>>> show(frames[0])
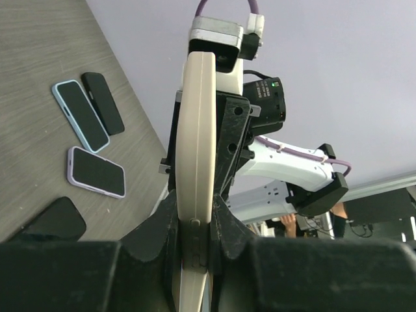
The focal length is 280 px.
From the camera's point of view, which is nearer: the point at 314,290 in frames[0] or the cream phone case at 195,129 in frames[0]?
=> the point at 314,290 in frames[0]
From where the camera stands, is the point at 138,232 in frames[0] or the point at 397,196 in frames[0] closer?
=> the point at 138,232 in frames[0]
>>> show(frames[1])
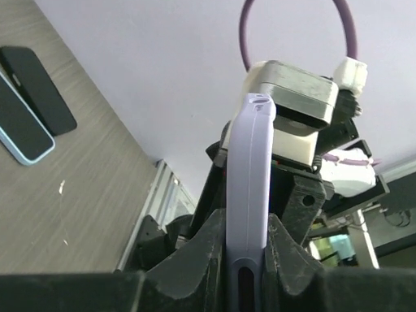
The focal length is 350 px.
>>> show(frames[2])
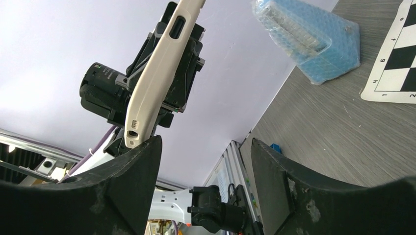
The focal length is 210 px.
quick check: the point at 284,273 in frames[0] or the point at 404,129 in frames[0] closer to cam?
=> the point at 284,273 in frames[0]
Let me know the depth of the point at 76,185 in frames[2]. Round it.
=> about 6 cm
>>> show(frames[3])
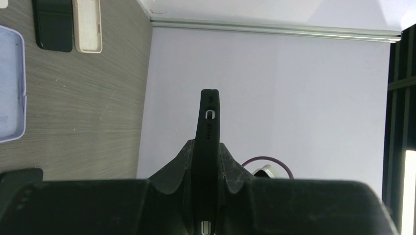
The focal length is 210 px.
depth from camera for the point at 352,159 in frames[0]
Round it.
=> about 85 cm
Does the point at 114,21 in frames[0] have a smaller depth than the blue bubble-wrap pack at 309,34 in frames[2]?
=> no
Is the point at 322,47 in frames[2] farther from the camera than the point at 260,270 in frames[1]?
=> yes
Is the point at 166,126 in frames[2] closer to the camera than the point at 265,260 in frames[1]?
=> no
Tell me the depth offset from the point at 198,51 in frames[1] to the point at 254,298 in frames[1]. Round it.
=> about -67 cm
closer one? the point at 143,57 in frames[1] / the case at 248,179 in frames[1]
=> the case at 248,179 in frames[1]
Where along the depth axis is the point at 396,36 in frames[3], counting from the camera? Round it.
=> about 79 cm
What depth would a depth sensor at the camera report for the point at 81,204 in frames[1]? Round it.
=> about 59 cm
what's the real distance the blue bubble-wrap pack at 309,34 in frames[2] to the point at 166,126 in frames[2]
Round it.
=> about 31 cm
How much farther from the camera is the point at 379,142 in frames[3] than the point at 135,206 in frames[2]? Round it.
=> 70 cm
